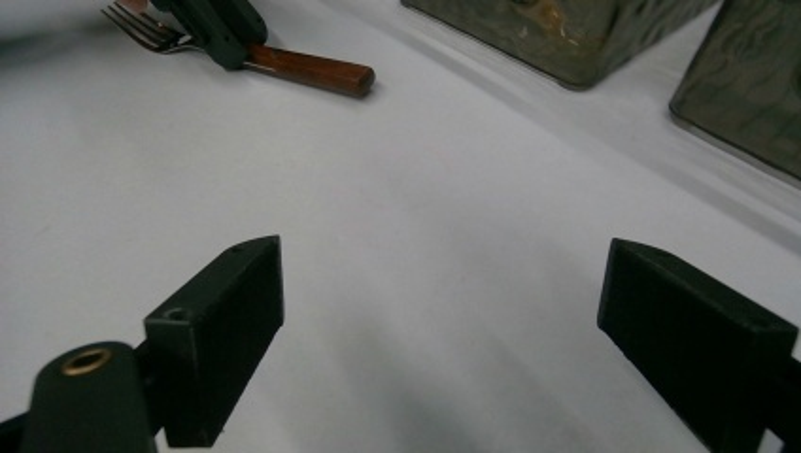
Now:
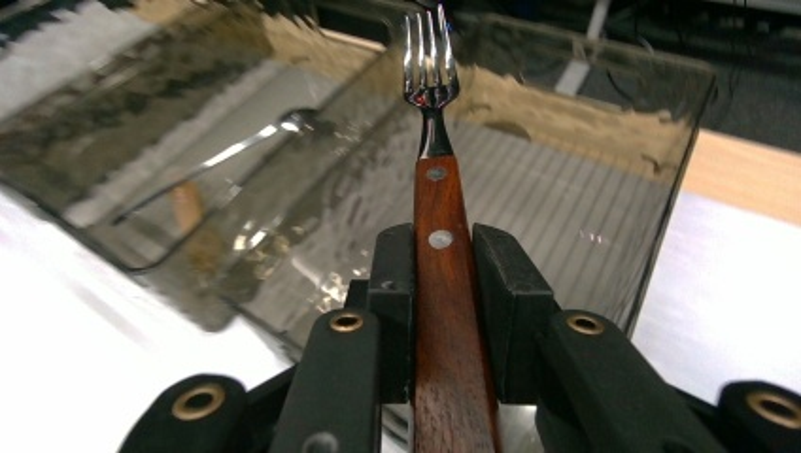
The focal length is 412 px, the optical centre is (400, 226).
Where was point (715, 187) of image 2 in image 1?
out of view
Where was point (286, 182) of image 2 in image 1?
out of view
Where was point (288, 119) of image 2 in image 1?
out of view
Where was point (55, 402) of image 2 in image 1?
[397, 117]
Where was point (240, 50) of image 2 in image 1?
out of view
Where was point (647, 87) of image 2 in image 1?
out of view
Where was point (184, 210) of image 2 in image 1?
out of view
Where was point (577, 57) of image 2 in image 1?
out of view
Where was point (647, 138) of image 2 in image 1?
out of view
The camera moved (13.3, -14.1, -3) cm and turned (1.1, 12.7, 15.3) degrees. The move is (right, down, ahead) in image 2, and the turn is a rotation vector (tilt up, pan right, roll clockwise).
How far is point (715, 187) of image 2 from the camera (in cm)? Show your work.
Match in image 1: out of view, so can't triangulate
Estimated depth ≈ 28.4 cm
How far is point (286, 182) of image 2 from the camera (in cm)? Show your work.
Match in image 1: out of view, so can't triangulate
Estimated depth ≈ 24.0 cm
